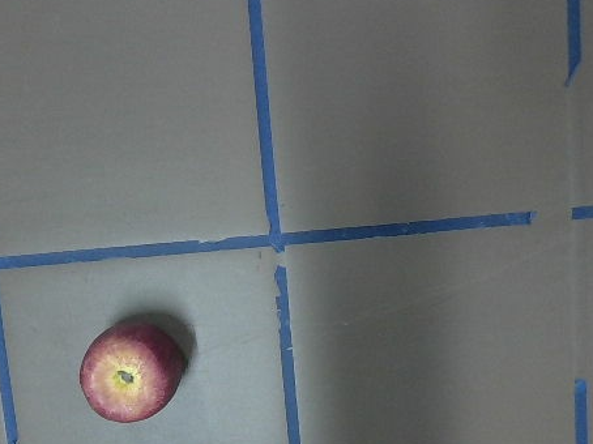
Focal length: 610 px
Along the camera's viewing axis, the red apple @ (x=133, y=364) is 44.6 centimeters out.
The real-world width of the red apple @ (x=133, y=364) is close to 7.8 centimeters.
